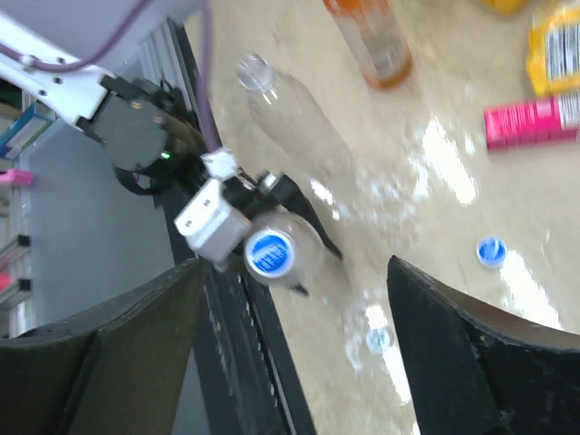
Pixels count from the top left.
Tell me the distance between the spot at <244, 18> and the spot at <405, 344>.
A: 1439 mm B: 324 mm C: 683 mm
C
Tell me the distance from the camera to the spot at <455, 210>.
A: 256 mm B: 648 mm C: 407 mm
C
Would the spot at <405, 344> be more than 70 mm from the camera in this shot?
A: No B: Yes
B
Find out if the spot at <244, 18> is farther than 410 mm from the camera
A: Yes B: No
A
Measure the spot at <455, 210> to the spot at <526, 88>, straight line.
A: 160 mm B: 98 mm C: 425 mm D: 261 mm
A
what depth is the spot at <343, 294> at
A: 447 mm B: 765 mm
A
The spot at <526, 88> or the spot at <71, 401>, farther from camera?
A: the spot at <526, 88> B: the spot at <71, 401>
A
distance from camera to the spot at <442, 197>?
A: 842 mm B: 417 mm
B
